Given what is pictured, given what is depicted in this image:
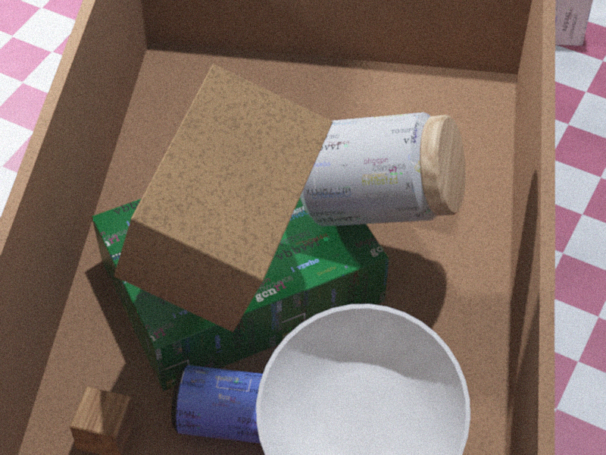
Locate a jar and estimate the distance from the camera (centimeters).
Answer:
[387,171], 89.6 centimeters

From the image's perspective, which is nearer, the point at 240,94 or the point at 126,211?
the point at 240,94

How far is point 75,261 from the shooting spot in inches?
40.36

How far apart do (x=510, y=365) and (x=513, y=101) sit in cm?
31.4

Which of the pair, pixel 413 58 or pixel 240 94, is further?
pixel 413 58

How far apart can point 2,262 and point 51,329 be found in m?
0.148

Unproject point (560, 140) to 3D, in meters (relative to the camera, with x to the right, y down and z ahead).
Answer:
(0.248, -0.084, 1.130)

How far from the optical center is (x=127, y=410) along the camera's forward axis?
0.908 metres

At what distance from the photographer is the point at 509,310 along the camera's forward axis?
1004 mm

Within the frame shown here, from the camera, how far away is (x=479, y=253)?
1.042 metres

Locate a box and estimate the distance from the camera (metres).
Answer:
(222, 198), 0.794 metres

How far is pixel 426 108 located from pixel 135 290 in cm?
37.3

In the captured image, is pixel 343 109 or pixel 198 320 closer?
pixel 198 320

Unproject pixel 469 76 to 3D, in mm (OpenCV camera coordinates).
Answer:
(167, -152, 1182)

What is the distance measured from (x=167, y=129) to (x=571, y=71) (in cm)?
41.2

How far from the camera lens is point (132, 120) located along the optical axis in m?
1.145

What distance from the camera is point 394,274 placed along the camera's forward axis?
3.373ft

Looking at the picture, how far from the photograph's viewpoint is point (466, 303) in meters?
1.008

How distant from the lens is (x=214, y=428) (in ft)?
2.940
